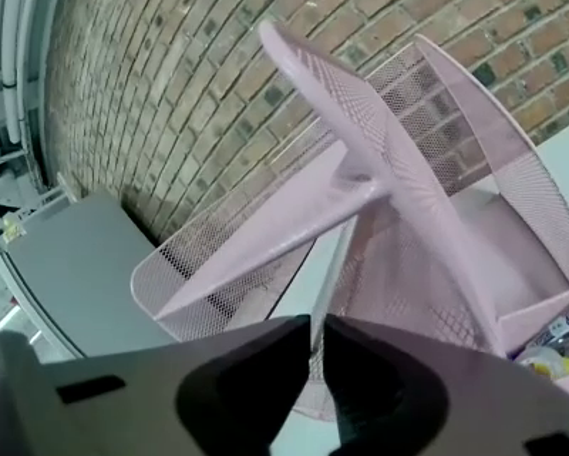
(1) Is point 384,29 less than 0.2 m away from where the picture was taken?
Solution: No.
(2) Say how much deeper point 310,120 sits than point 201,328. Answer in meters.
Solution: 0.220 m more distance.
(3) Give the 3D distance separating point 251,174 and point 187,175. Answer in meters.
Solution: Somewhere around 0.246 m.
(4) How distant is point 201,328 from point 310,120 in meters?
Solution: Estimated: 0.412 m.
(5) Looking at this photo, what's the depth of point 509,203 in meters?
Solution: 0.218 m.
(6) Can you measure point 509,203 to point 384,29 in meters?
Solution: I'd say 0.366 m.
